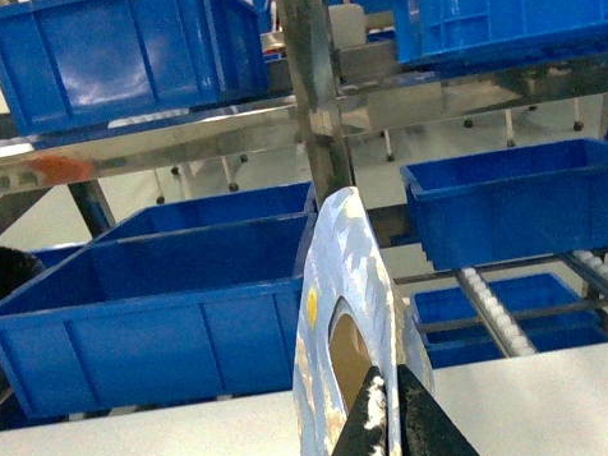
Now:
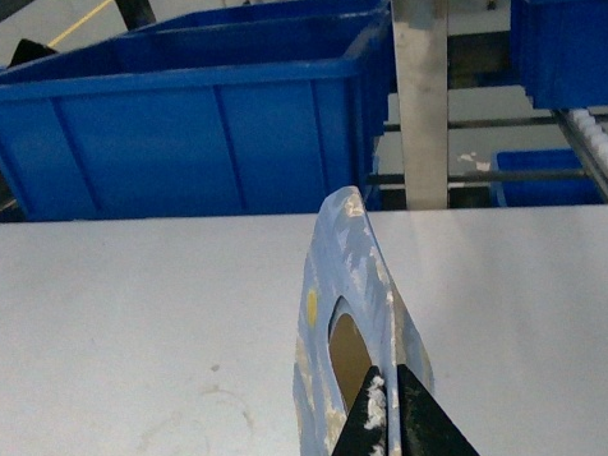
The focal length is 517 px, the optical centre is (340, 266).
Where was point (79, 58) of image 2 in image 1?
[65, 273]
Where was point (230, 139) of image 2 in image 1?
[211, 338]
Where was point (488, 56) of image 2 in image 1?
[394, 223]
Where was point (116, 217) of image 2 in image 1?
[113, 407]
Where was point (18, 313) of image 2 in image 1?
out of view
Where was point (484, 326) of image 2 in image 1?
out of view
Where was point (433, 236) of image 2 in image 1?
hidden
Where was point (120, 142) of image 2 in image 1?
[120, 348]
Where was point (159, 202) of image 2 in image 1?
[151, 391]
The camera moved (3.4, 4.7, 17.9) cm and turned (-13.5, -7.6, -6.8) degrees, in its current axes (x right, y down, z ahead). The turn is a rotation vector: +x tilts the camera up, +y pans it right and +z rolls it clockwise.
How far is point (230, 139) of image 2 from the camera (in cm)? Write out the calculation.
In image 1: (211, 338)
Lens distortion: small
Corrected for the turn = (211, 338) rotated by (13.5, 7.6, 6.8) degrees = (282, 204)
Disparity in y = 204 - 139 = 65 px
Pixels from centre = 204 - 266 = -62 px
Depth = (focal length * move down - pixels from centre * move ahead) / disparity = (517 * 4.7 - (-62) * 17.9) / 65 = (2429.9 - (-1109.8)) / 65 = 3539.7 / 65 = 54.5 cm
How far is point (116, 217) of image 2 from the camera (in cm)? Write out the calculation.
In image 1: (113, 407)
Lens distortion: small
Corrected for the turn = (113, 407) rotated by (13.5, 7.6, 6.8) degrees = (189, 257)
Disparity in x = 189 - 116 = 73 px
Pixels from centre = 189 - 340 = -151 px
Depth = (focal length * move right - pixels from centre * move ahead) / disparity = (517 * 3.4 - (-151) * 17.9) / 73 = (1757.8 - (-2702.9)) / 73 = 4460.7 / 73 = 61.1 cm
